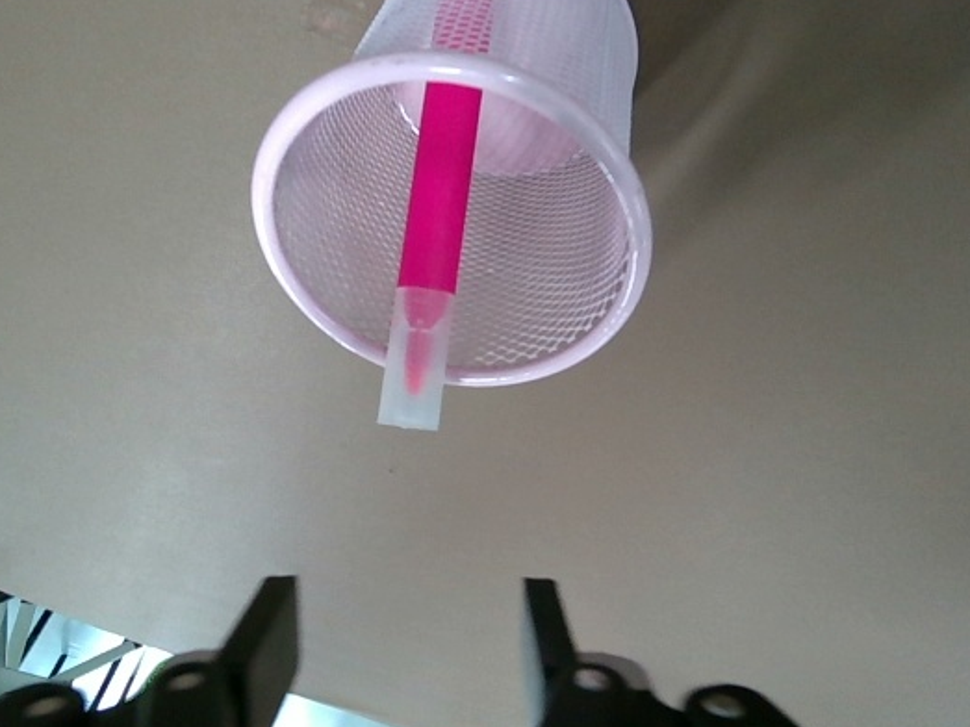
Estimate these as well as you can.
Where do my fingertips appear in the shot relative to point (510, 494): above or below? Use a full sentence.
The fingertips appear below point (510, 494) in the shot.
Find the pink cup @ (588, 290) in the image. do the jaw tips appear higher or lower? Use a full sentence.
In the image, the jaw tips appear lower than the pink cup @ (588, 290).
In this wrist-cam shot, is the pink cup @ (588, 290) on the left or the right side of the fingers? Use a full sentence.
The pink cup @ (588, 290) is positioned to the gripper's right.
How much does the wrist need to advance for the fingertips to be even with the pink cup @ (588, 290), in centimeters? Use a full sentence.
The fingertips would draw level with the pink cup @ (588, 290) after a forward move of 2.6 centimeters.
